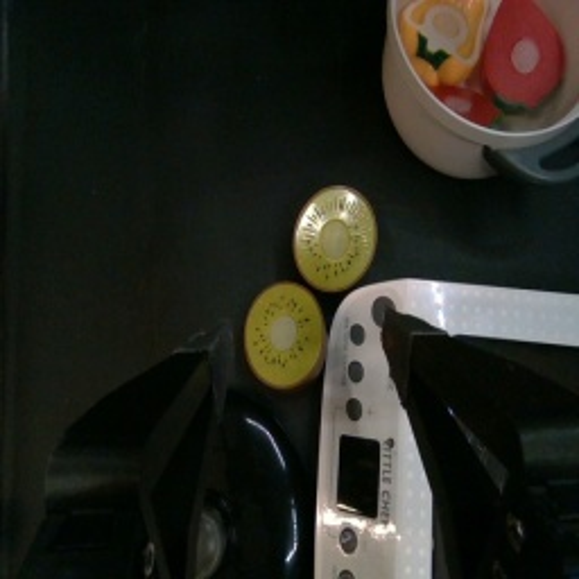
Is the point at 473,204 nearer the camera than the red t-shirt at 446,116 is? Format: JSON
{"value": null}
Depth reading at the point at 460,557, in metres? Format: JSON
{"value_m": 0.097}
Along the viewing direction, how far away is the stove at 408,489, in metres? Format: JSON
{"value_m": 0.177}
